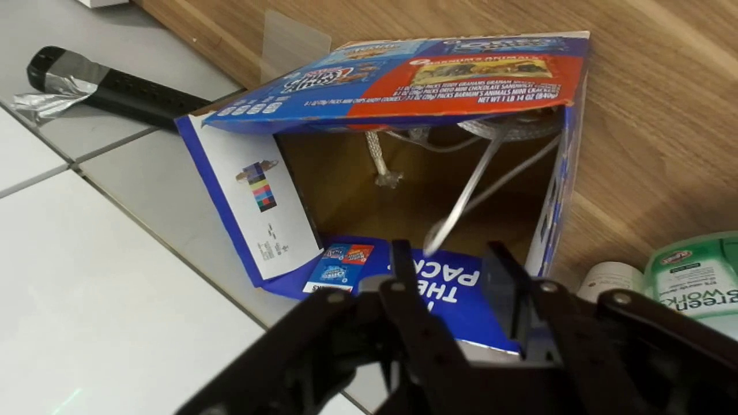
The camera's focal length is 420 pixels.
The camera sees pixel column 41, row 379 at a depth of 31.0 centimeters.
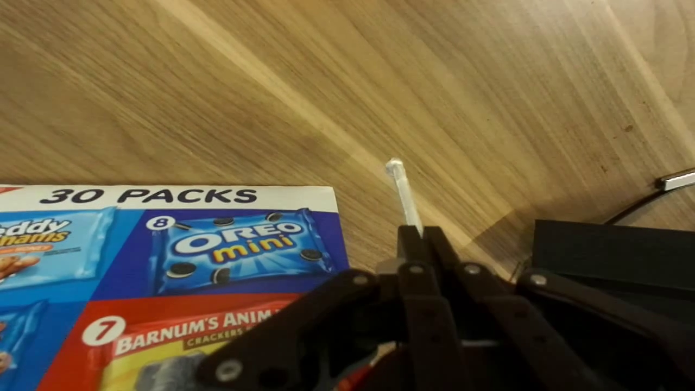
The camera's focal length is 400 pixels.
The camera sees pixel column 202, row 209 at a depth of 25.2 centimeters.
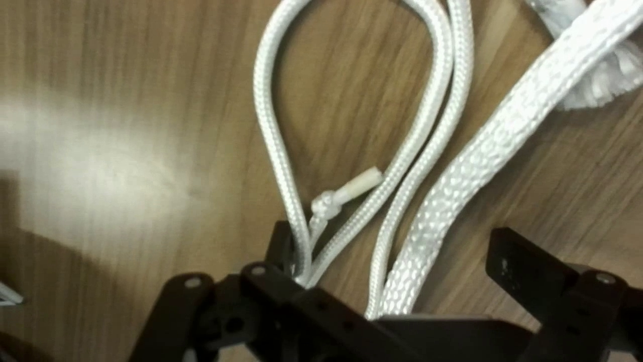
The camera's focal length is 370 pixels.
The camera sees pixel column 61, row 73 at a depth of 14.6 centimeters.
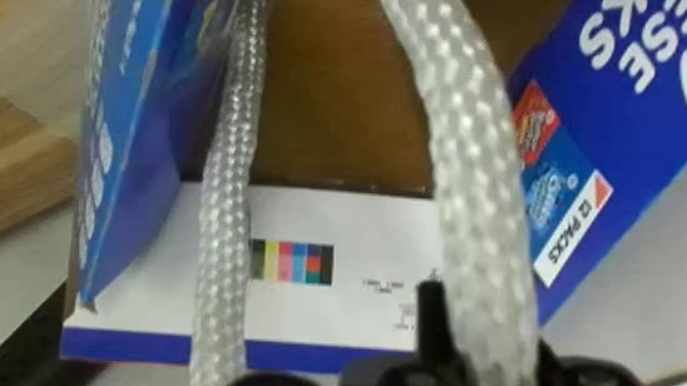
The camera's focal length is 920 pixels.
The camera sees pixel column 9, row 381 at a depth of 49.3 centimeters.
